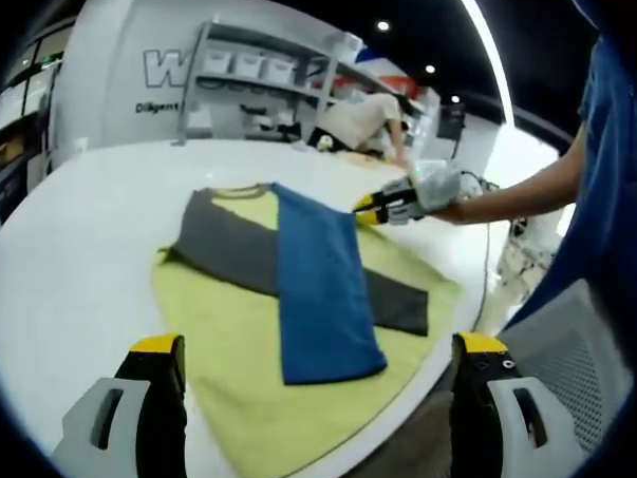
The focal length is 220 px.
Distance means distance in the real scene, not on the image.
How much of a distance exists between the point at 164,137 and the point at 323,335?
2796mm

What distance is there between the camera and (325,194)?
545 millimetres

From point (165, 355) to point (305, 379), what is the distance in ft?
0.36

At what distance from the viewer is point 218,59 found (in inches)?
56.28

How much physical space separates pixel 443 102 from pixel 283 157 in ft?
18.29

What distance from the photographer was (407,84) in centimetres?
381.1

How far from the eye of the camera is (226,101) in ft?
7.13

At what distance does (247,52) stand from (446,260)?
3.00 m

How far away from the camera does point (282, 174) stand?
0.61 meters

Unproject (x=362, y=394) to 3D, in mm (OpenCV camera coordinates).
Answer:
(35, 123, 144)

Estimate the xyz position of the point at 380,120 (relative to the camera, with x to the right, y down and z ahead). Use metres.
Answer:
(0.479, -0.910, 1.511)

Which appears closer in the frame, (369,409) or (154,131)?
(369,409)

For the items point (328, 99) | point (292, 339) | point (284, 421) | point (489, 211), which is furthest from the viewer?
point (328, 99)

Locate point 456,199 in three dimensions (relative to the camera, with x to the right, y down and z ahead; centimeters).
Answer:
(23.0, -6.5, 31.8)

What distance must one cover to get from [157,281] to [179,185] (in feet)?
0.97

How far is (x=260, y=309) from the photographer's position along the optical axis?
19.9cm

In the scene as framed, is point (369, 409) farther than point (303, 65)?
No

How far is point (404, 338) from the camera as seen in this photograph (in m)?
0.20

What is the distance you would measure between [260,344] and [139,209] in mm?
310

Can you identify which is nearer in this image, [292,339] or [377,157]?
[292,339]

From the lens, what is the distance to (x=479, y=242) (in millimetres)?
555

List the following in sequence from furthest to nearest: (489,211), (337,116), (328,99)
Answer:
(328,99) > (337,116) > (489,211)

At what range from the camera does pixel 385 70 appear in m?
3.32
